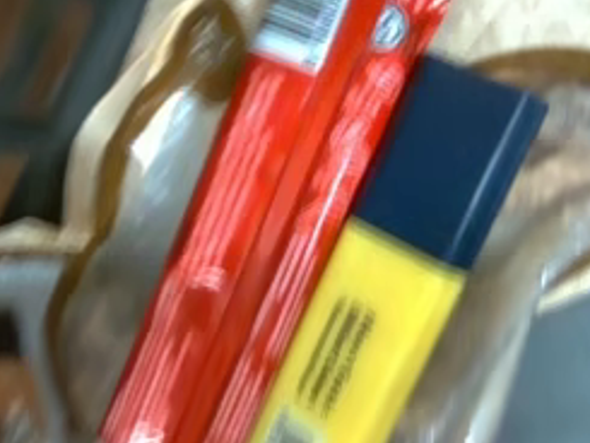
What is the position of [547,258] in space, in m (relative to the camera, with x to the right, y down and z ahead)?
(0.048, 0.007, 0.148)

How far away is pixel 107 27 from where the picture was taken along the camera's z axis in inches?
6.80

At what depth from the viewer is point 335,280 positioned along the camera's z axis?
0.479ft

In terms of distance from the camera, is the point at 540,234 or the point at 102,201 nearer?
the point at 540,234

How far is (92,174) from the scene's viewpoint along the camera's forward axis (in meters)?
0.171

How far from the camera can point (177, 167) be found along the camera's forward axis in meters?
0.167

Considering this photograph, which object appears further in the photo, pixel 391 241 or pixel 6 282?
pixel 6 282

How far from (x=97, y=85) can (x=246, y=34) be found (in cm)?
3.9

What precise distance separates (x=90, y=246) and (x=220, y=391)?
0.148 feet

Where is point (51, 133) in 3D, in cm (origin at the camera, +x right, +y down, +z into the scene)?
(-5.4, -1.9, 17.6)

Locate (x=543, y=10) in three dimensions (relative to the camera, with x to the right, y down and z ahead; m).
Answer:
(0.045, -0.038, 0.143)

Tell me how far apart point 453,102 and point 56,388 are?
4.02 inches

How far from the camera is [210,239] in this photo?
0.152 m

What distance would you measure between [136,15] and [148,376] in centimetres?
7.8

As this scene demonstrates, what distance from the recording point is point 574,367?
0.182m

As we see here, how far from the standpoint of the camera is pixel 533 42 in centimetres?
14.4

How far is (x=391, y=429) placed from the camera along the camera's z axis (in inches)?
5.92

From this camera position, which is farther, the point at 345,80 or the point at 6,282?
the point at 6,282

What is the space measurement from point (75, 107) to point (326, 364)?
81 mm

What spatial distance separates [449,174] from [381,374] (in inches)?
1.53

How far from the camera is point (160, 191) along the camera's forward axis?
167 mm
